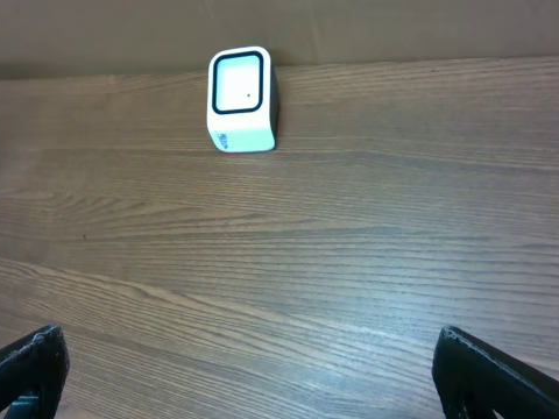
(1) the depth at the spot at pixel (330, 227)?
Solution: 0.476 m.
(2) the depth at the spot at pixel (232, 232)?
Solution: 0.503 m.
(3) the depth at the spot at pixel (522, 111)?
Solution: 0.482 m.
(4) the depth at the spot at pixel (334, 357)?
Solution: 0.414 m.
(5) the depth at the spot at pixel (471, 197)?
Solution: 0.452 m.
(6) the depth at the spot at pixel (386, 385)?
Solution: 0.393 m.
